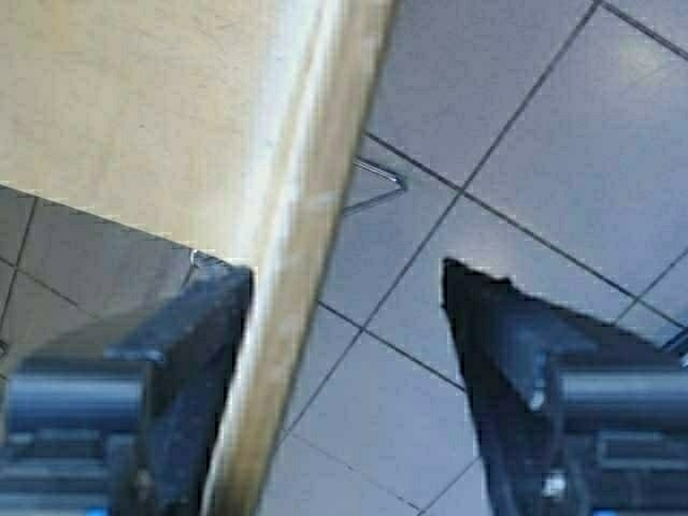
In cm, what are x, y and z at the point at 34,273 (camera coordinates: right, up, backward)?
(-53.7, -5.1, -108.3)

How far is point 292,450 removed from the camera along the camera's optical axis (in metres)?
1.163

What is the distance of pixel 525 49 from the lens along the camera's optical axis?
0.774 meters

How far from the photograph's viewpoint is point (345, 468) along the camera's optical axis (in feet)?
3.804

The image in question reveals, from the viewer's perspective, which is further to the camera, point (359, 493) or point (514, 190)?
point (359, 493)

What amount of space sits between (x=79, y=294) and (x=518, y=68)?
75.2cm

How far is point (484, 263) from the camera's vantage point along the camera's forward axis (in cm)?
91.8

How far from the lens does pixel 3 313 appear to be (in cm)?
113.6

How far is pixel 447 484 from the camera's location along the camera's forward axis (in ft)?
3.717

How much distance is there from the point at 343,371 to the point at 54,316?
0.483 metres

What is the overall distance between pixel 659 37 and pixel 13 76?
24.14 inches

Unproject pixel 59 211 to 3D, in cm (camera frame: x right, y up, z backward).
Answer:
(-46.8, 4.5, -102.0)

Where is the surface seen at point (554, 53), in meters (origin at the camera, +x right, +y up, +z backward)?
(0.197, 0.209, -0.765)

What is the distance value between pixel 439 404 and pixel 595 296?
11.77 inches

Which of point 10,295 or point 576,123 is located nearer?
point 576,123

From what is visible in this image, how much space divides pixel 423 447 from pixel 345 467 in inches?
5.77

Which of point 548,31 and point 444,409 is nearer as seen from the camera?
point 548,31

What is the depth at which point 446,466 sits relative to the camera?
1.110m

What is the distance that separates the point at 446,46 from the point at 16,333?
2.827 feet

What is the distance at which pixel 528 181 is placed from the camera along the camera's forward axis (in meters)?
0.847

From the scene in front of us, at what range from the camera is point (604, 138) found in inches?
31.20
